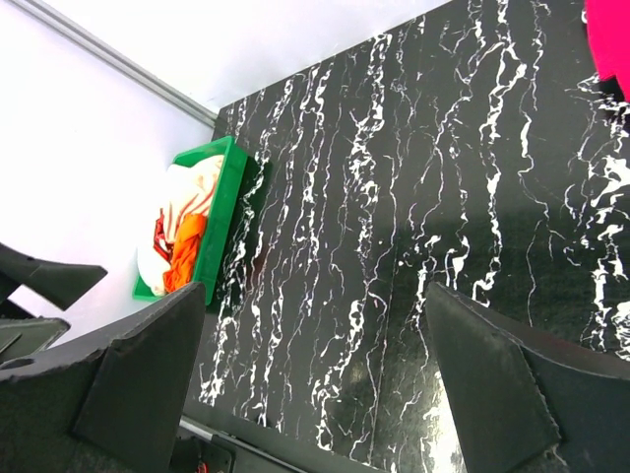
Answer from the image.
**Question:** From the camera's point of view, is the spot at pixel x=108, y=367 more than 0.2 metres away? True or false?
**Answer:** False.

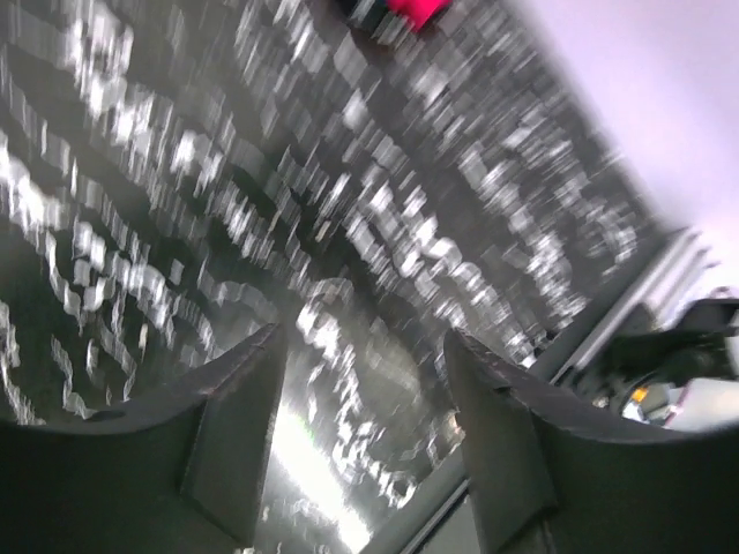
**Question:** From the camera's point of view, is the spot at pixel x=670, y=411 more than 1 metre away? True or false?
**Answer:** False.

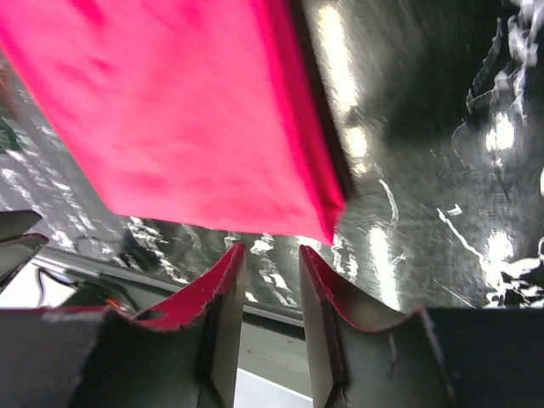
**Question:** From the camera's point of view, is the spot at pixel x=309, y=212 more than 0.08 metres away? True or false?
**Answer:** True.

